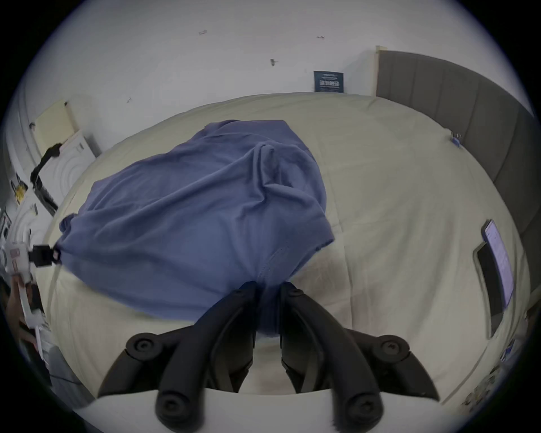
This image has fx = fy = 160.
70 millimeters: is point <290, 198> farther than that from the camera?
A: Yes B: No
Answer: A
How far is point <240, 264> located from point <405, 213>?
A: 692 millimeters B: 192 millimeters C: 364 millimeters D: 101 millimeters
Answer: B
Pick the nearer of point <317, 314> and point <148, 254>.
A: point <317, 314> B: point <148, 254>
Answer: A
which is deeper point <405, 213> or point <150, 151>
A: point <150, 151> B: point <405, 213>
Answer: A
